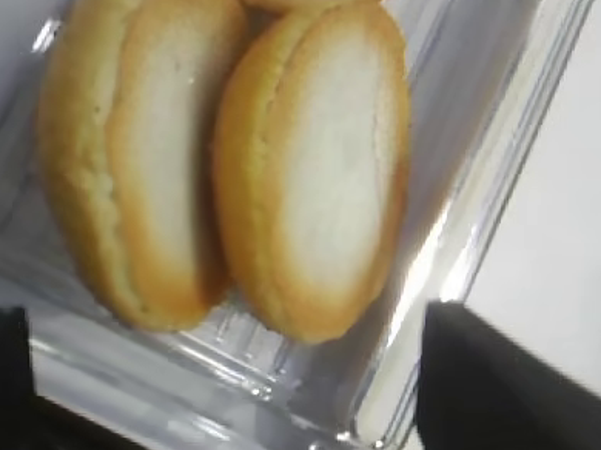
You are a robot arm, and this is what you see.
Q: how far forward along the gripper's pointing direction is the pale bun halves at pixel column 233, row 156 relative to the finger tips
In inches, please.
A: Approximately 2.7 in.
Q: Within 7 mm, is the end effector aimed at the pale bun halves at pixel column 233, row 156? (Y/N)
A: N
